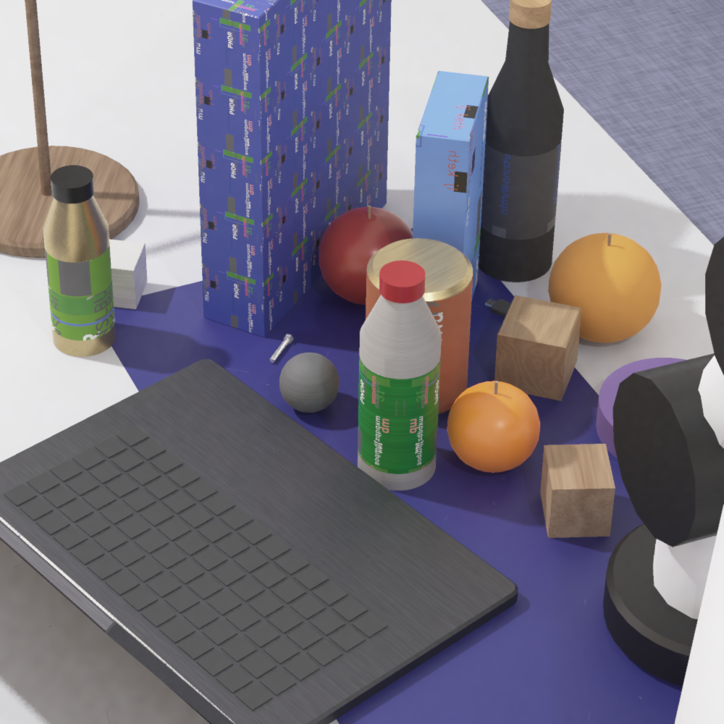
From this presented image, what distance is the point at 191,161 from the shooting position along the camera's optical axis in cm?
188.4

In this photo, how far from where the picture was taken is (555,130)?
1.681 metres

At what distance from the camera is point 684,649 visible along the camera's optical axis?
4.575 ft

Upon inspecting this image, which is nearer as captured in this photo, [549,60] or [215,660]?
[215,660]

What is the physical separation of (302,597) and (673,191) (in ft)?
5.599

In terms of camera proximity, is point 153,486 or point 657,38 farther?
point 657,38

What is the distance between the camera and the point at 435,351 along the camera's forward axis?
4.922 ft

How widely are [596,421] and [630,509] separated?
3.74 inches

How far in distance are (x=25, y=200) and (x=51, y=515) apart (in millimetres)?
381

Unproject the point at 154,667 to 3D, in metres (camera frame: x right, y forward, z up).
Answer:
(-0.113, 1.235, -0.166)

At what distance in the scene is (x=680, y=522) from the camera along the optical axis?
4.386 feet

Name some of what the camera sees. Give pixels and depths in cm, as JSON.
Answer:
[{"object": "cube", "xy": [538, 347], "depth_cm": 161.4}, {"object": "block", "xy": [577, 490], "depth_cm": 149.8}]

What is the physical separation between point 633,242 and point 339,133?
235mm

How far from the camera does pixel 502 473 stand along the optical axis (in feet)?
5.165

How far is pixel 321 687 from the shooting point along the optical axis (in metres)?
1.394

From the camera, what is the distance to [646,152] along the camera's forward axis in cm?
313.2

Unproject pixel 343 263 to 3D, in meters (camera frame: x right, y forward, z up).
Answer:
(-0.014, 1.686, 0.073)

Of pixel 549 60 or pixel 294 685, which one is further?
pixel 549 60
